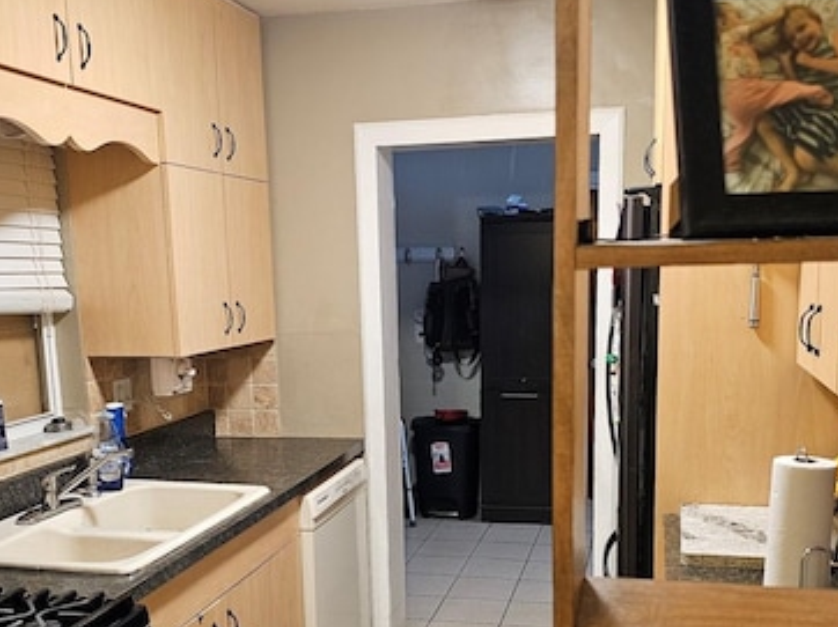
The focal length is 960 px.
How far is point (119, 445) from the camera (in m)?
3.166
